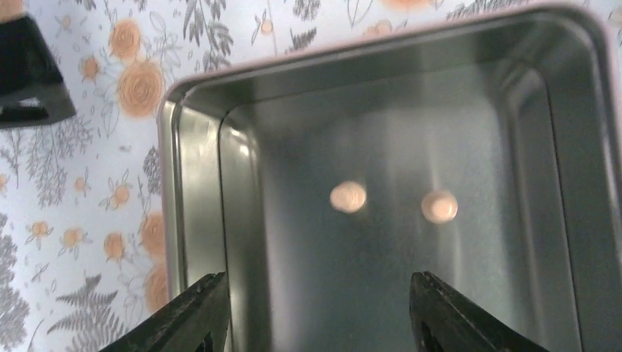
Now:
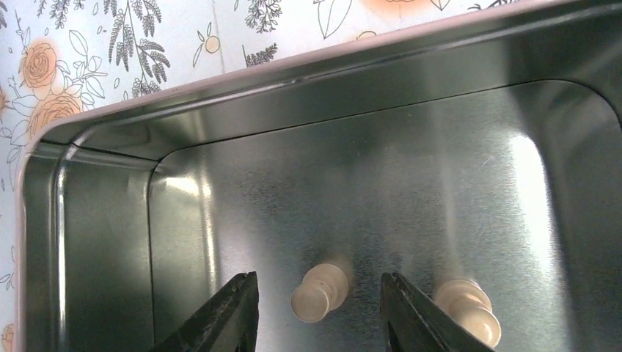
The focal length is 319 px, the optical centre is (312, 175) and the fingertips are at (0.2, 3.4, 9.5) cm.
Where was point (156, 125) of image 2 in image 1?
[231, 87]
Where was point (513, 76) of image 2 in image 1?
[481, 56]
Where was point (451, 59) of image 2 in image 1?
[440, 45]
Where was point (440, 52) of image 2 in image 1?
[430, 41]
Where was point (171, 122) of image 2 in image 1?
[241, 85]
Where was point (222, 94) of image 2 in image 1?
[280, 66]
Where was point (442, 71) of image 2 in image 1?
[433, 52]
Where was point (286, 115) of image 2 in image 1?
[319, 81]
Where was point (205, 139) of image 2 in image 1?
[259, 98]
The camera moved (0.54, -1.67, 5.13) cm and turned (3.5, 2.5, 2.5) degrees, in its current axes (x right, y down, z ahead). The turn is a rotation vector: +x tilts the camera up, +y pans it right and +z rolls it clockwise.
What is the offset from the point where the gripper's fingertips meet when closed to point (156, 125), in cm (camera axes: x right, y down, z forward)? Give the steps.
In image 1: (231, 87)
Lens distortion: small
Corrected for the turn = (231, 87) rotated by (-3.5, -2.5, -2.5) degrees = (214, 111)
Shift in x = 214 − 156 = 58 px
Pixels from centre = 214 − 312 = -98 px
Depth = (focal length × move right − pixels from centre × move ahead) / shift = (319 × 0.54 − (-98) × 5.13) / 58 = (172.26 − (-502.74)) / 58 = 675 / 58 = 11.6 cm
Right of the camera = (x − centre x) × depth / focal length = (156 − 312) × 11.6 / 319 = -5.7 cm
Down from the camera = (y − centre y) × depth / focal length = (125 − 175) × 11.6 / 319 = -1.8 cm
From the fingertips = (right, down, depth) − fingertips = (-5.7, -1.8, 11.6) − (0.2, 3.4, 9.5) = (-5.9, -5.2, 2.1) cm
Between the fingers? no
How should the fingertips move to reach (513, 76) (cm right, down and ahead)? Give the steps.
In image 1: (481, 56)
Lens distortion: small
Corrected for the turn = (481, 56) rotated by (-3.5, -2.5, -2.5) degrees = (456, 73)
Shift in x = 456 − 513 = -57 px
Pixels from centre = 456 − 312 = 144 px
Depth = (focal length × move right − pixels from centre × move ahead) / shift = (319 × 0.54 − 144 × 5.13) / (-57) = (172.26 − 738.72) / (-57) = -566.46 / (-57) = 9.9 cm
Right of the camera = (x − centre x) × depth / focal length = (513 − 312) × 9.9 / 319 = 6.2 cm
Down from the camera = (y − centre y) × depth / focal length = (76 − 175) × 9.9 / 319 = -3.1 cm
From the fingertips = (right, down, depth) − fingertips = (6.2, -3.1, 9.9) − (0.2, 3.4, 9.5) = (6.0, -6.5, 0.4) cm
Between the fingers? no
